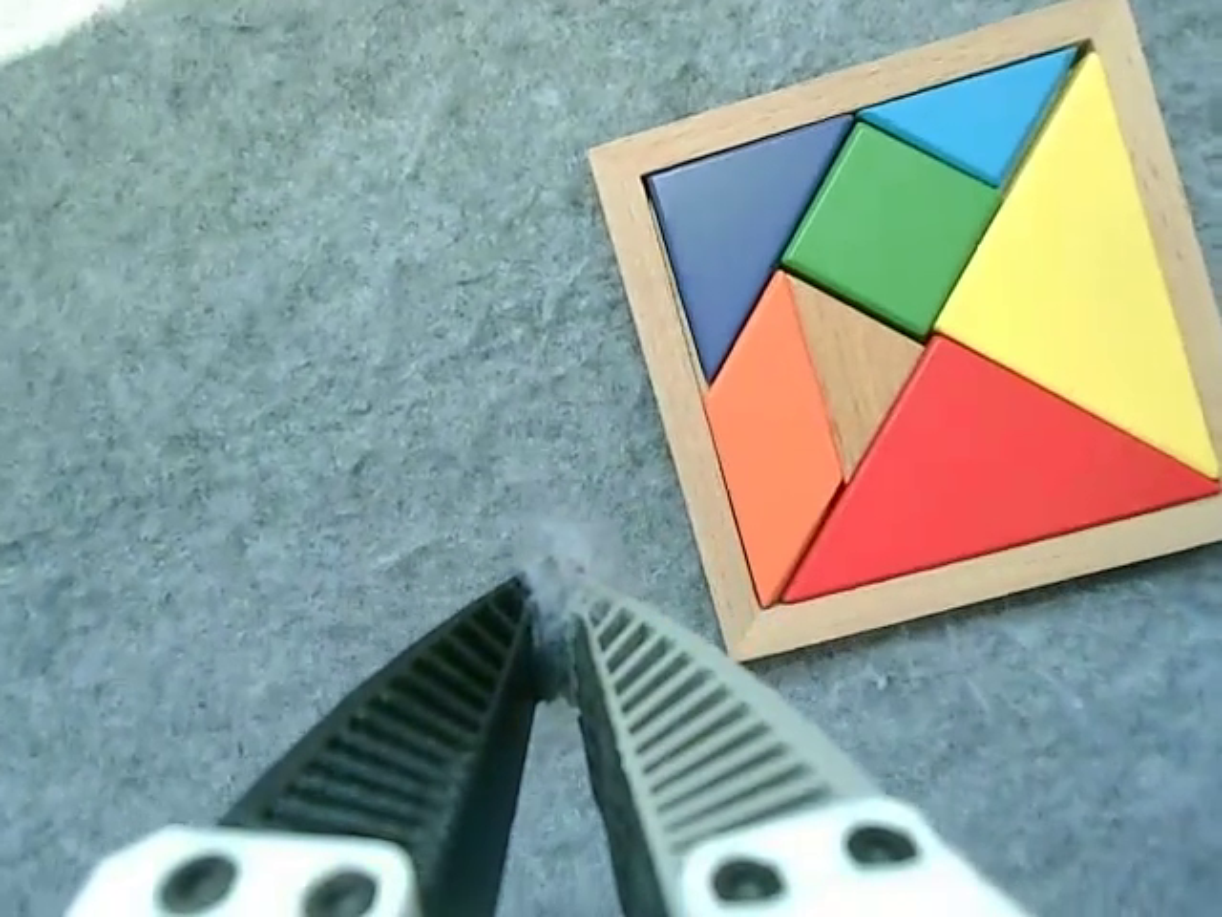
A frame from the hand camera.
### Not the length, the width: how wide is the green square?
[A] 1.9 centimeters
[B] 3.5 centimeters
[B] 3.5 centimeters

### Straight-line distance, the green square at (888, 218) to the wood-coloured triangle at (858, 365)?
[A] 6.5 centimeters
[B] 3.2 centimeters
[B] 3.2 centimeters

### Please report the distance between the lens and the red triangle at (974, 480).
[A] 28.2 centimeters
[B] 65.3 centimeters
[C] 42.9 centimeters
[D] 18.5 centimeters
[D] 18.5 centimeters

